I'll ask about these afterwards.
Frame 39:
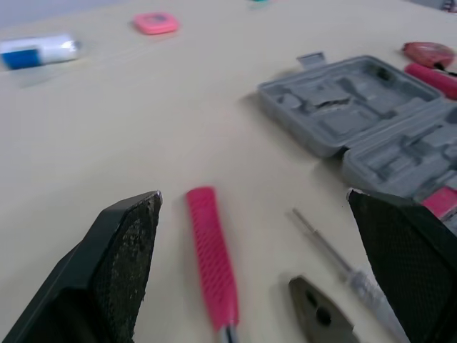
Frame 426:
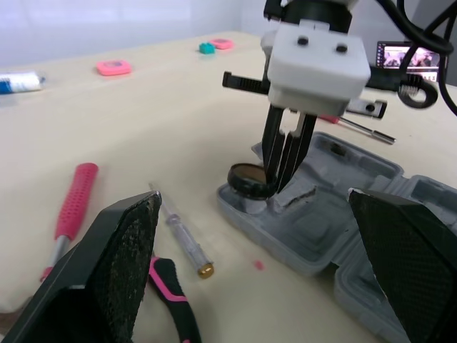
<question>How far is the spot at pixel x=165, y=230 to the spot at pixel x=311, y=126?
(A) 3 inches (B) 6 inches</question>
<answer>B</answer>
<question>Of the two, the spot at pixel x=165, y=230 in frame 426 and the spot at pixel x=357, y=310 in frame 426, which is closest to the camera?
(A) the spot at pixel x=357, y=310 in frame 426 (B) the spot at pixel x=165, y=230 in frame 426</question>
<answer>A</answer>
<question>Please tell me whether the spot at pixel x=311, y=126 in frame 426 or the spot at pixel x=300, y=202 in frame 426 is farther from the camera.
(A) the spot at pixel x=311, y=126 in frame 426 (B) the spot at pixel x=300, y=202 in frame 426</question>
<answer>B</answer>
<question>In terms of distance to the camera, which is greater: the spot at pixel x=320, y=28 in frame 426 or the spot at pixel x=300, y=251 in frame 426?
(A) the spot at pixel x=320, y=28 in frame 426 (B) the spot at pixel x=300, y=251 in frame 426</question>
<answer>B</answer>
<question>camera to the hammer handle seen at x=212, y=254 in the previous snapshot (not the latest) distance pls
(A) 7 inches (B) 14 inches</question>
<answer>A</answer>
